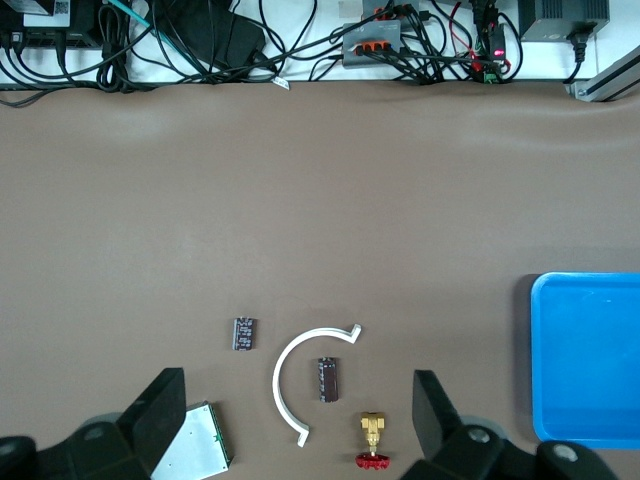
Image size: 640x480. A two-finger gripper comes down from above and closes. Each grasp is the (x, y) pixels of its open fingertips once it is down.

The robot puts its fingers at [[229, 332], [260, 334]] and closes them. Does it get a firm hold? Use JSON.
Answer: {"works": true}

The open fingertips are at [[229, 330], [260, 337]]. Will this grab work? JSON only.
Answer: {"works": true}

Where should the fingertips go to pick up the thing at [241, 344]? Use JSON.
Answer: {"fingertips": [[229, 331], [260, 333]]}

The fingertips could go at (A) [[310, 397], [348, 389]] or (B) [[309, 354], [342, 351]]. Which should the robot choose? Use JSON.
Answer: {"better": "A", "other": "slips"}

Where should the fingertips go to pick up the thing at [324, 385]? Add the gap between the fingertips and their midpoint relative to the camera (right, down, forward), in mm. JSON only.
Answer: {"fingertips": [[312, 379], [344, 376]], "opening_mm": 49, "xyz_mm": [8, 208, 601]}

